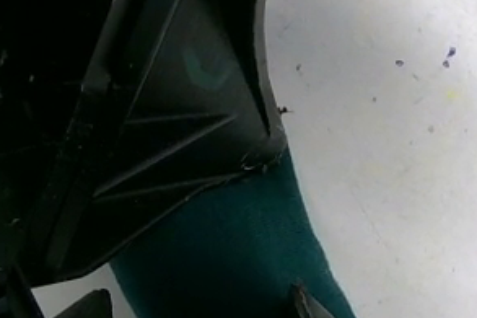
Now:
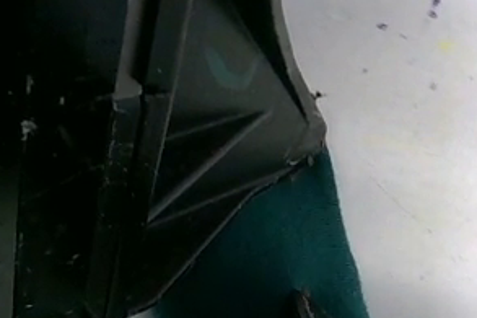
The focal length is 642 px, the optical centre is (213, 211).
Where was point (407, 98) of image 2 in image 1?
[406, 134]
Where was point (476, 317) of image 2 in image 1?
out of view
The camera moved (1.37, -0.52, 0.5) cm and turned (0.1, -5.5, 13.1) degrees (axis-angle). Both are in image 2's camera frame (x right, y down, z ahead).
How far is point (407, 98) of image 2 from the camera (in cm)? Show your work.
In image 1: (406, 134)
Lens distortion: small
Without the rotation = (406, 134) rotated by (-0.1, 5.5, -13.1) degrees = (451, 82)
Shift in x = 451 − 407 = 44 px
Pixels from centre = 451 − 213 = 238 px
Depth = (focal length × move right − pixels from centre × move ahead) / shift = (642 × 1.37 − 238 × 0.5) / 44 = (879.54 − 119) / 44 = 760.54 / 44 = 17.3 cm
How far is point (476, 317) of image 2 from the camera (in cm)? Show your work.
In image 1: out of view, so can't triangulate
Estimated depth ≈ 17.9 cm
